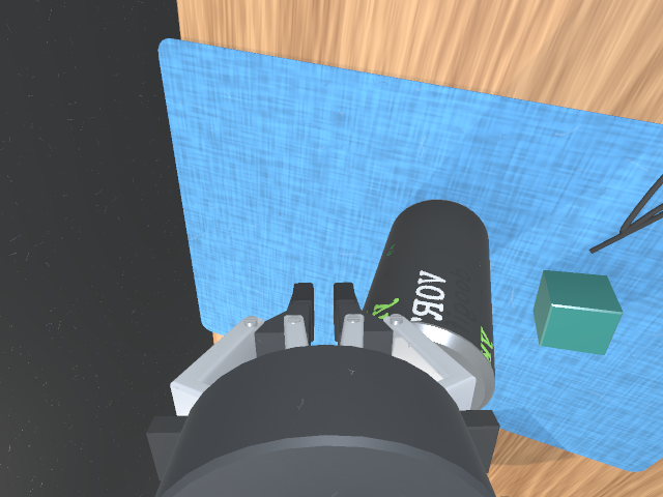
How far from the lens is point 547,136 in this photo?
0.207m

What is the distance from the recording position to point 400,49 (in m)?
0.206

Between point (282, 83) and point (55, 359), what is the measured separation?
0.639 metres

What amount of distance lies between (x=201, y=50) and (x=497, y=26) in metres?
0.175

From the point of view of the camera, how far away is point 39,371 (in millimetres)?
595

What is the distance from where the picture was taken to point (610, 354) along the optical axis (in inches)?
10.73

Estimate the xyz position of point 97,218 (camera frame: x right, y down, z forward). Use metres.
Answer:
(-0.387, -0.049, 0.621)

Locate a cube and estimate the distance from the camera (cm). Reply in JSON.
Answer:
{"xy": [576, 312], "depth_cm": 22.1}

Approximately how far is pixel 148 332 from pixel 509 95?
87.0 centimetres

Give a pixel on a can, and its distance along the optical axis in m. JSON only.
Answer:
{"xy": [441, 285], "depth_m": 0.173}

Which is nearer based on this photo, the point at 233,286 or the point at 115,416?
the point at 233,286

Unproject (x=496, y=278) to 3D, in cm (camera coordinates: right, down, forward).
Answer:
(11.7, 2.1, 26.6)

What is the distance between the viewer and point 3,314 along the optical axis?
511 millimetres

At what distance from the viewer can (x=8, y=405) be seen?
1.831 feet

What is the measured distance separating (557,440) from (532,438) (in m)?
0.020

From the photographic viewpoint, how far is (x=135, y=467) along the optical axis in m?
0.960

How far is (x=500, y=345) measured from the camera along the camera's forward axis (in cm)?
29.9

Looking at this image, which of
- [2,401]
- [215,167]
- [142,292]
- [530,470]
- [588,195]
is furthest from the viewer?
[142,292]

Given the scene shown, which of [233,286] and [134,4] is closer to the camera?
[233,286]
